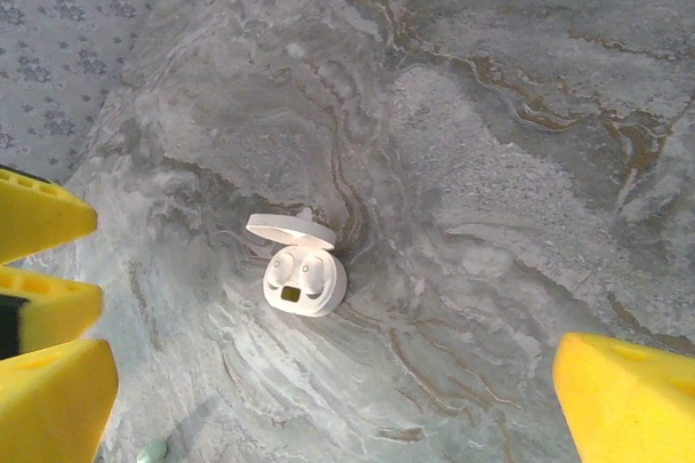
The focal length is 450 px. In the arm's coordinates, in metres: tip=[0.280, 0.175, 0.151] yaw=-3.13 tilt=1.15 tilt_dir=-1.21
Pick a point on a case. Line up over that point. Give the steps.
Case: at (297, 278)
Spot straight below the gripper: (533, 416)
Error right in the picture ≈ -0.112 m
Error up in the picture ≈ 0.083 m
Picture right, in the arm's axes = (cos(yaw), sin(yaw)) = (cos(-3.13), sin(-3.13)) = (-1.000, -0.012)
Picture up, in the arm's axes = (-sin(yaw), cos(yaw)) = (0.012, -1.000)
Move = error right × picture right + error up × picture up = -0.112 × (-1.000, -0.012) + 0.083 × (0.012, -1.000) = (0.113, -0.082) m
New position = tip + move = (0.280, 0.175) + (0.113, -0.082) = (0.393, 0.093) m
Distance to move = √(0.113² + (-0.082)²) = 0.140 m
Lined up already (within 0.02 m)? 0.140 ≥ 0.02, so no
